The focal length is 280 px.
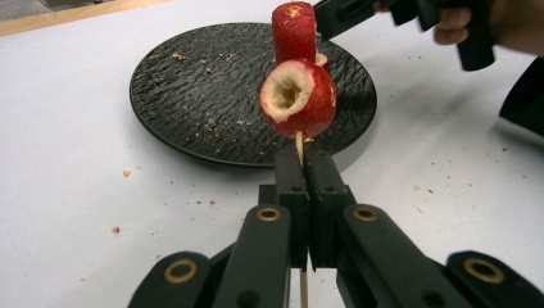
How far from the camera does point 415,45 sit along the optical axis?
0.357 m

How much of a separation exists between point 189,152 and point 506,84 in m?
0.349

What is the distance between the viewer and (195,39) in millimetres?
285

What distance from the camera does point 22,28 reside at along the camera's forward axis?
342 millimetres

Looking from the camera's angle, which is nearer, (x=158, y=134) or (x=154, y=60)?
(x=158, y=134)

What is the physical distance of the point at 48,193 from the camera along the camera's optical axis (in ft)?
0.585

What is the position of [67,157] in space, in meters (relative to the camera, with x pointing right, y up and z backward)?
(-0.147, -0.002, -0.198)

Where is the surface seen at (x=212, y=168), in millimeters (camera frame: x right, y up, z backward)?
(-43, -10, -201)

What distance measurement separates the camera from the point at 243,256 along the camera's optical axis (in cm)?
5.7

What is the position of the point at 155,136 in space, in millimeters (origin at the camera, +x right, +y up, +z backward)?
(-78, 12, -187)

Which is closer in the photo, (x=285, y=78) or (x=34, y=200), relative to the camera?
(x=285, y=78)

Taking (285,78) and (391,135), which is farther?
(391,135)

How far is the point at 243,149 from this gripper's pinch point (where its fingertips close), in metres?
0.084

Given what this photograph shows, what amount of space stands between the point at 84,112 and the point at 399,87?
0.298 meters

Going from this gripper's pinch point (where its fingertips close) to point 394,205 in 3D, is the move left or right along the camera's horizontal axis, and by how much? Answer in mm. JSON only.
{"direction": "right", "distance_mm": 75}

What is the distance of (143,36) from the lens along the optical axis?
0.319 meters

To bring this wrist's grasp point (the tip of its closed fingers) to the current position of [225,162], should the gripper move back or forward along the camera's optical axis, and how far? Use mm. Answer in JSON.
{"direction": "forward", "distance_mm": 62}

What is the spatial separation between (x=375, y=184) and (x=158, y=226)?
0.150m

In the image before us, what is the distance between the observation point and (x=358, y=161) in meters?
0.217

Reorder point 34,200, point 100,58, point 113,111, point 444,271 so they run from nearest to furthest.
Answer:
point 444,271 < point 34,200 < point 113,111 < point 100,58

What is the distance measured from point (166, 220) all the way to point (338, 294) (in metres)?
0.110

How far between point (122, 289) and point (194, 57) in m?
0.209

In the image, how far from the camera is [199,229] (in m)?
0.170

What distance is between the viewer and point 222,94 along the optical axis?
24.5 cm

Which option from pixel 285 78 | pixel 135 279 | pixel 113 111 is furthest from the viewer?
pixel 113 111

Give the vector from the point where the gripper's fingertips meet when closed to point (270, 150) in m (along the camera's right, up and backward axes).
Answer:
(-0.011, 0.010, -0.080)

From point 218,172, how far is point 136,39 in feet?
0.713
